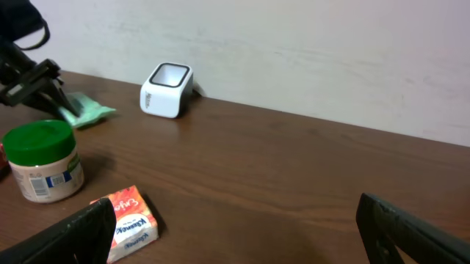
Q1. If a lamp at the camera lit two equally pale objects, which would get less light, the tissue pack or the scanner? Answer in JSON.
A1. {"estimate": "the scanner"}

Q2. In the camera image, if the gripper moves a little to the right, is it moving toward or away from the scanner? Answer in JSON.
A2. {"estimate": "away from"}

Q3. If a sensor reports each object's distance from the lens in meters, which reading would be higher, the scanner or the tissue pack? Answer in JSON.
A3. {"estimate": "the scanner"}

Q4. Ignoring the half of the frame that the tissue pack is missing from, which half remains to look at, right or left? Answer in JSON.
A4. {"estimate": "left"}

Q5. Suppose the picture is rotated 180 degrees. Which side of the gripper would the scanner then be on, left or right? Answer in JSON.
A5. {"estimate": "right"}

